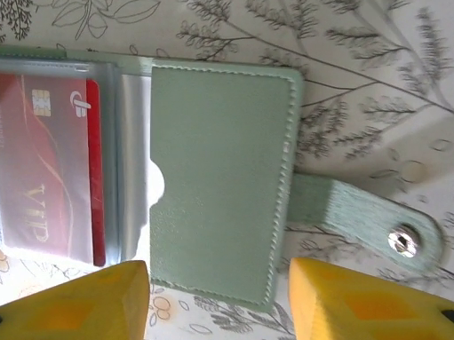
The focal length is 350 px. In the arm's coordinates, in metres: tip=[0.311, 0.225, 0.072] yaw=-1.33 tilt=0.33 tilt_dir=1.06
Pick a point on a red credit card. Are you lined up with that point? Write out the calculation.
Red credit card: at (39, 116)
Spot straight below the gripper: (247, 205)
Offset right in the picture ≈ -0.089 m
Offset up in the picture ≈ 0.036 m
Picture right, in the arm's axes = (cos(yaw), sin(yaw)) = (cos(-1.33), sin(-1.33)) = (0.238, -0.971)
Picture up, in the arm's axes = (-sin(yaw), cos(yaw)) = (0.971, 0.238)
Move = offset right × picture right + offset up × picture up = -0.089 × (0.238, -0.971) + 0.036 × (0.971, 0.238) = (0.014, 0.095) m
Target = tip + move = (0.311, 0.225) + (0.014, 0.095) = (0.325, 0.320) m
Distance to move = √(0.014² + 0.095²) = 0.096 m
Lined up (within 0.02 m)? 0.096 ≥ 0.02, so no
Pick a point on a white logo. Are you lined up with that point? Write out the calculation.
White logo: at (81, 106)
Spot straight below the gripper: (247, 205)
Offset right in the picture ≈ -0.067 m
Offset up in the picture ≈ 0.040 m
Picture right, in the arm's axes = (cos(yaw), sin(yaw)) = (cos(-1.33), sin(-1.33)) = (0.238, -0.971)
Picture up, in the arm's axes = (-sin(yaw), cos(yaw)) = (0.971, 0.238)
Move = offset right × picture right + offset up × picture up = -0.067 × (0.238, -0.971) + 0.040 × (0.971, 0.238) = (0.023, 0.075) m
Target = tip + move = (0.311, 0.225) + (0.023, 0.075) = (0.334, 0.300) m
Distance to move = √(0.023² + 0.075²) = 0.078 m
Lined up (within 0.02 m)? 0.078 ≥ 0.02, so no
